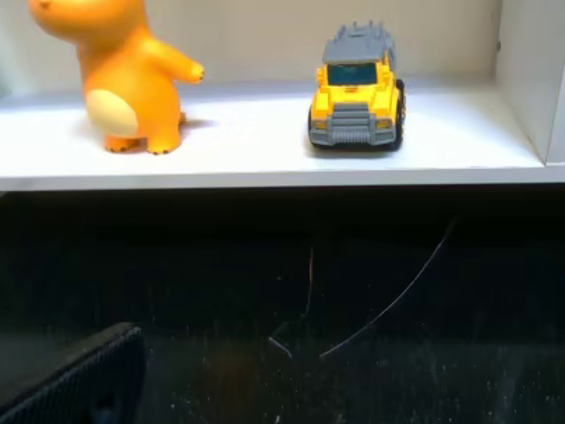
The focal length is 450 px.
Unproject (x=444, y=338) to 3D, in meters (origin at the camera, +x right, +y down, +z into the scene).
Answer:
(0.104, 0.081, 0.279)

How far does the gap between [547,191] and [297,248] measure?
0.241 m

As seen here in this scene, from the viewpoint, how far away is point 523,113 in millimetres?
308

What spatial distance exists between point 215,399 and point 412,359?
121 mm

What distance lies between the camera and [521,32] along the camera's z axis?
321 millimetres

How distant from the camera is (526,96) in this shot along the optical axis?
305 millimetres

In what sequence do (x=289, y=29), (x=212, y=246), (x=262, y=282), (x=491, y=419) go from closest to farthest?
(x=491, y=419) → (x=262, y=282) → (x=212, y=246) → (x=289, y=29)

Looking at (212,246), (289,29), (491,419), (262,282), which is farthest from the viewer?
(289,29)

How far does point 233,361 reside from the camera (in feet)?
0.959

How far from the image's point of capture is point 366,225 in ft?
1.298

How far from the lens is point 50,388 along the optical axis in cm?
7.6

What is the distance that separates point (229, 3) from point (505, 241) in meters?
0.333

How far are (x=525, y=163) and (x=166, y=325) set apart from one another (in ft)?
0.874

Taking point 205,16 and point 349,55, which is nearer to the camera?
point 349,55

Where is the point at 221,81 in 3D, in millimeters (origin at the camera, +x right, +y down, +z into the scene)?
(-63, -138, 491)

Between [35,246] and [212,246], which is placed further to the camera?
[35,246]

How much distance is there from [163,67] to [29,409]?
294 mm

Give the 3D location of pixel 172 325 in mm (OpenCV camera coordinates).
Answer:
(-76, 80, 329)

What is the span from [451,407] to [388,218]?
193mm

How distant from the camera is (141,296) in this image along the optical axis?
1.186 ft

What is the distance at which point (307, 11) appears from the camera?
1.406ft

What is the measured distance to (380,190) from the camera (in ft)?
1.449

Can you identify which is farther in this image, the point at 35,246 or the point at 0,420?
the point at 35,246
